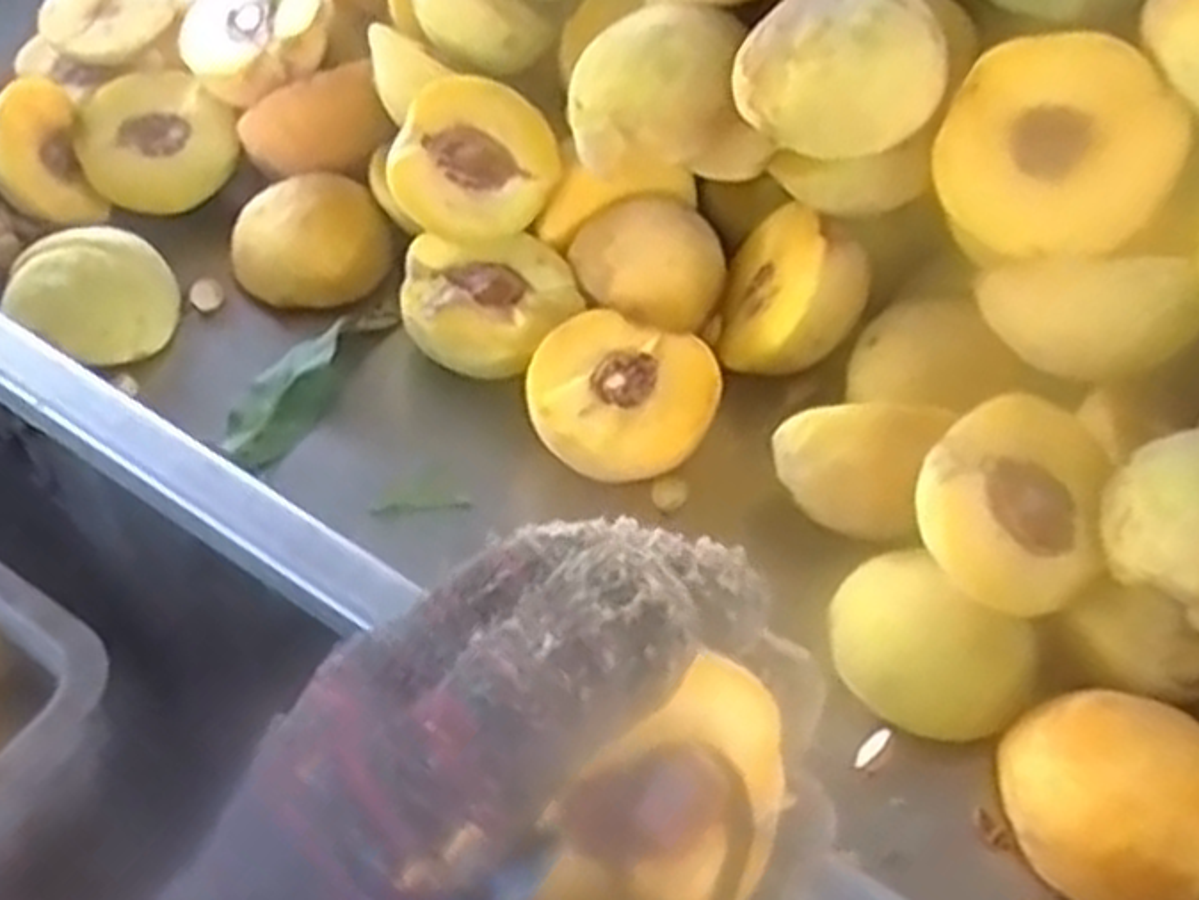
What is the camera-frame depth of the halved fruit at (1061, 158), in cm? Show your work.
Opposite edges: (933, 147), (1191, 147)
True span across the line of sight ≈ 8.6 cm
Apparent span = 1191 − 933 = 258 px
Focal length ≈ 1260 px
Distance from the camera = focal length × true span / apparent span = 1260 × 8.6 / 258 = 42.0 cm
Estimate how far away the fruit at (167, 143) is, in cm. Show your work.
Opposite edges: (73, 146), (240, 146)
True span across the line of sight ≈ 7.4 cm
Apparent span = 240 − 73 = 167 px
Distance from the camera = focal length × true span / apparent span = 1260 × 7.4 / 167 = 55.8 cm
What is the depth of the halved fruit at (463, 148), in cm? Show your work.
Opposite edges: (385, 163), (562, 163)
True span across the line of sight ≈ 6.9 cm
Apparent span = 562 − 385 = 177 px
Distance from the camera = focal length × true span / apparent span = 1260 × 6.9 / 177 = 49.1 cm
